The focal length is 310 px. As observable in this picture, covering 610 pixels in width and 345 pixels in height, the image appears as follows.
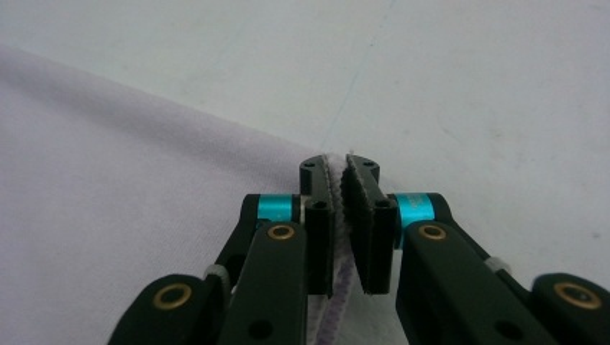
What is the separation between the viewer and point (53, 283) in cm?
11.1

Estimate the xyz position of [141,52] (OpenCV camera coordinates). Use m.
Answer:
(-0.089, -0.066, 0.170)

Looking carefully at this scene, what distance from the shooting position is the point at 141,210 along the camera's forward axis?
12.2cm

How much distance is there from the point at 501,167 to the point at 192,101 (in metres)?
0.134

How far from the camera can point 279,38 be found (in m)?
0.164

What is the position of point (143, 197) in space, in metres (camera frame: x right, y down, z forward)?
(-0.065, 0.010, 0.125)

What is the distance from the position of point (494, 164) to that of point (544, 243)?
0.031 metres

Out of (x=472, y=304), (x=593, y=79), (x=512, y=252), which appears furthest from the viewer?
(x=593, y=79)

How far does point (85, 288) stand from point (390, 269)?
0.105 m

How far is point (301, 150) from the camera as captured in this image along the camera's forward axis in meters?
0.113

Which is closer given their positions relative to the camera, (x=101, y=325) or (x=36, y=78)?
(x=101, y=325)

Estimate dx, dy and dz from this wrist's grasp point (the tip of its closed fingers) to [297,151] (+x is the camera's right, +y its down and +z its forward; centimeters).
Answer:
(-1.2, -1.4, 0.1)

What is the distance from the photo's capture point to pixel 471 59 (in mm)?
143

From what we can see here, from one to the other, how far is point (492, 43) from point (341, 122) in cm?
8.5

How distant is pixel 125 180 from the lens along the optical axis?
0.427 feet

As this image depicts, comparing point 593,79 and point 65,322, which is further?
point 593,79

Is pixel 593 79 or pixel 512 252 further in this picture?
pixel 593 79

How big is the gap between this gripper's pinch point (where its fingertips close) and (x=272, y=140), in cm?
3.3

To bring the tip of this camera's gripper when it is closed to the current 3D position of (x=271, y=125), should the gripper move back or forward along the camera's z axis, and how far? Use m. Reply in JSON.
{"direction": "forward", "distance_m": 0.024}

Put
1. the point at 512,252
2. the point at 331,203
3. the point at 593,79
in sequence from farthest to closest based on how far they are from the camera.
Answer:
the point at 593,79 → the point at 512,252 → the point at 331,203

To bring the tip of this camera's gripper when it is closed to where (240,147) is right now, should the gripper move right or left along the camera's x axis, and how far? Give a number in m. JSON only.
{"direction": "left", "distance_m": 0.033}

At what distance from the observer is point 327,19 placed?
0.168m

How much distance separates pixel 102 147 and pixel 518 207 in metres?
0.170

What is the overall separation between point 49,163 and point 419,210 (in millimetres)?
156

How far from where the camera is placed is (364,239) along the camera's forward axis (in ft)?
0.261

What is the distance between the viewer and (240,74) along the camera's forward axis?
0.154 metres

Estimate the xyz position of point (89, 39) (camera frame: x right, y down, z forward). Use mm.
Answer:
(-125, -78, 181)
